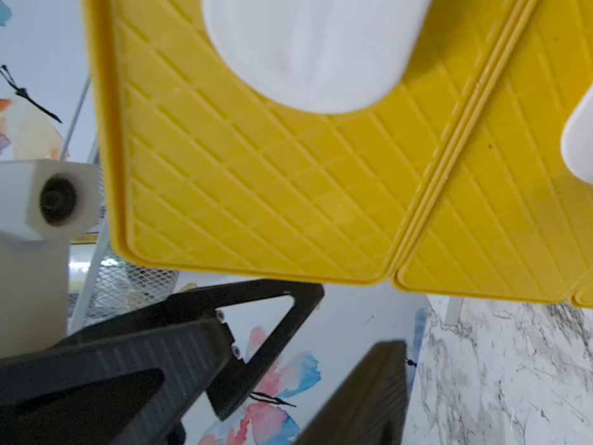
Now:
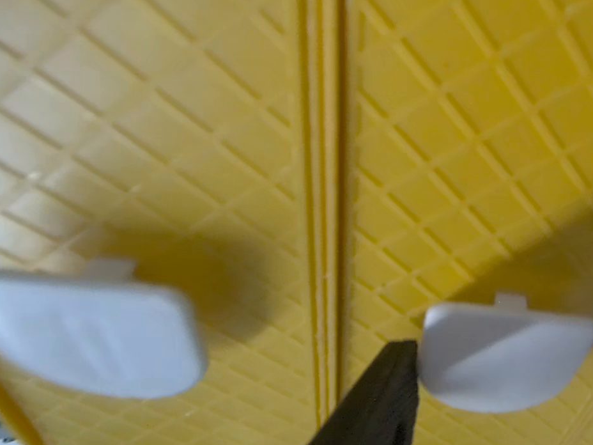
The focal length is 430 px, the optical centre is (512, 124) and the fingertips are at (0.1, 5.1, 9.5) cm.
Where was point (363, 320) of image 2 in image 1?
[516, 80]
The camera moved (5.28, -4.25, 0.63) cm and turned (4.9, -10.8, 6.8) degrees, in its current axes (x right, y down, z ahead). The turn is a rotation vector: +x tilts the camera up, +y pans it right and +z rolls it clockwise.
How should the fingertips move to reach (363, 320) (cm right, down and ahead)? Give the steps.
Match in image 1: (516, 80)
Lens distortion: small
With the camera's turn undone = (516, 80) rotated by (-4.9, 10.8, -6.8) degrees = (595, 111)
Parallax in x = 595 - 363 = 232 px
Pixels from centre = 595 - 512 = 83 px
Depth = (focal length × move right - pixels from centre × move ahead) / parallax = (430 × 5.28 - 83 × 0.63) / 232 = (2270.4 - 52.29) / 232 = 2218.11 / 232 = 9.6 cm
Right of the camera ≈ -3.3 cm
Down from the camera ≈ 4.1 cm
Offset = (right, down, depth) - fingertips = (-3.3, 4.1, 9.6) - (0.1, 5.1, 9.5) = (-3.4, -1.0, 0.1) cm
Would the fingertips close on that exact spot? maybe
